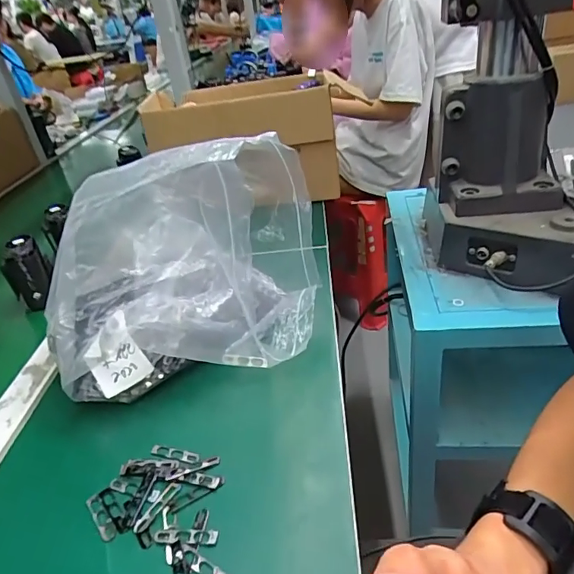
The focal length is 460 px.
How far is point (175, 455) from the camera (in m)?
0.381
